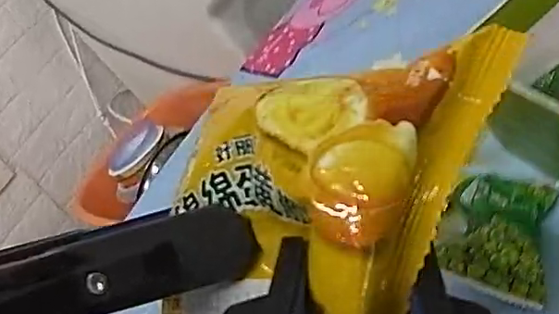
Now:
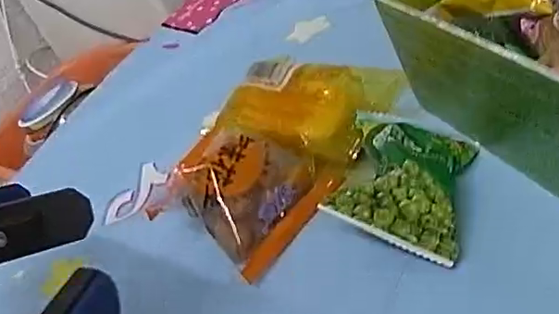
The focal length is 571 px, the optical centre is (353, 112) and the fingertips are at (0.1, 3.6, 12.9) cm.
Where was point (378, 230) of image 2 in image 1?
[472, 281]
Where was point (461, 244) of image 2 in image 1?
[549, 288]
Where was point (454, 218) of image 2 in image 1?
[542, 264]
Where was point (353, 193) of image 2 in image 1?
[446, 248]
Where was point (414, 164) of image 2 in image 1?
[501, 218]
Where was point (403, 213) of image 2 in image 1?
[494, 265]
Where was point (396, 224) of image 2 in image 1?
[488, 275]
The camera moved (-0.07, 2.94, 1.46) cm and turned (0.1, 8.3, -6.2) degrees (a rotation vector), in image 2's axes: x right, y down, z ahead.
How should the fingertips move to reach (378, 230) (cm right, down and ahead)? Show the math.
Match in image 1: (472, 281)
Lens distortion: too large to triangulate
Depth ≈ 22.1 cm
Right of the camera = (x − centre x) × depth / focal length = (378 − 353) × 22.1 / 571 = 1.0 cm
Down from the camera = (y − centre y) × depth / focal length = (230 − 112) × 22.1 / 571 = 4.6 cm
Offset = (right, down, depth) − fingertips = (1.0, 4.6, 22.1) − (0.1, 3.6, 12.9) = (0.9, 1.0, 9.2) cm
Between the fingers? no
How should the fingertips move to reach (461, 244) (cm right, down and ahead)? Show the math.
Match in image 1: (549, 288)
Lens distortion: too large to triangulate
Depth ≈ 22.0 cm
Right of the camera ≈ 4.3 cm
Down from the camera ≈ 5.3 cm
Offset = (right, down, depth) − fingertips = (4.3, 5.3, 22.0) − (0.1, 3.6, 12.9) = (4.2, 1.7, 9.1) cm
Between the fingers? no
